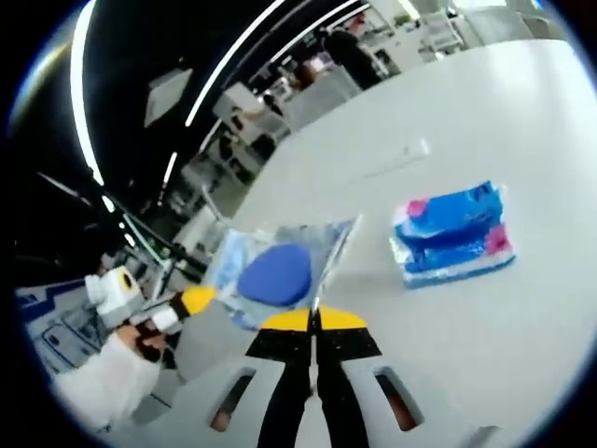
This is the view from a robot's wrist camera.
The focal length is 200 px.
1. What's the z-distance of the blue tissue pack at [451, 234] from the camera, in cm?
about 16.3 centimetres
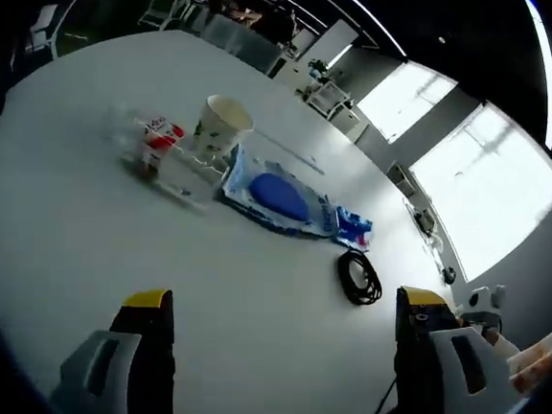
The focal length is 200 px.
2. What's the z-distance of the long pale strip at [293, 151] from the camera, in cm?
about 47.0 centimetres
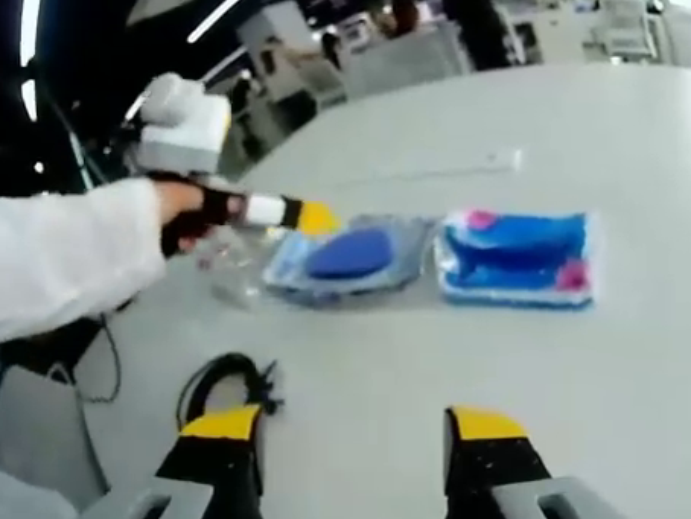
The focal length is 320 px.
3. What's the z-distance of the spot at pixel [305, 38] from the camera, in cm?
about 313.8 centimetres
